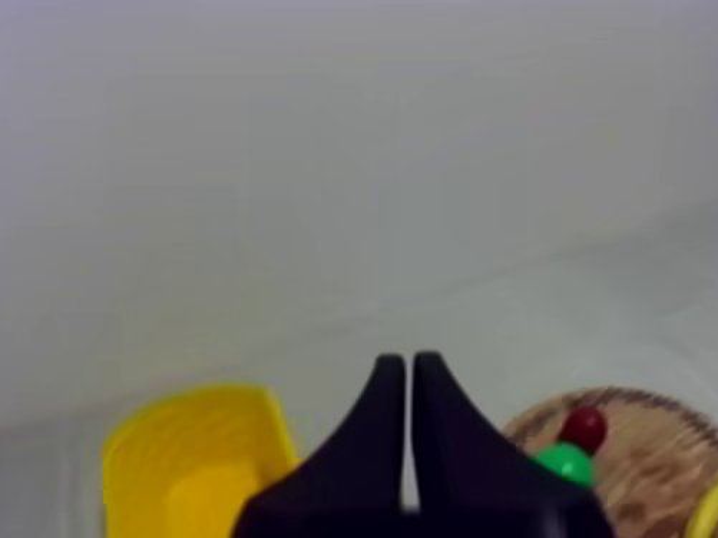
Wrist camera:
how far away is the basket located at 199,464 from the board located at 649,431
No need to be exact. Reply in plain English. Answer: A string stretched from the board located at 649,431 to the basket located at 199,464 would measure 53 centimeters.
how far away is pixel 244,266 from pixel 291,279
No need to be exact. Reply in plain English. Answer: A string stretched from pixel 291,279 to pixel 244,266 would measure 7 centimeters.
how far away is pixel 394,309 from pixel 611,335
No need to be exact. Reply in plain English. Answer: A string stretched from pixel 611,335 to pixel 394,309 would measure 33 centimeters.
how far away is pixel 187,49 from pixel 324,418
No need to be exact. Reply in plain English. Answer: A string stretched from pixel 324,418 to pixel 187,49 would measure 49 centimeters.
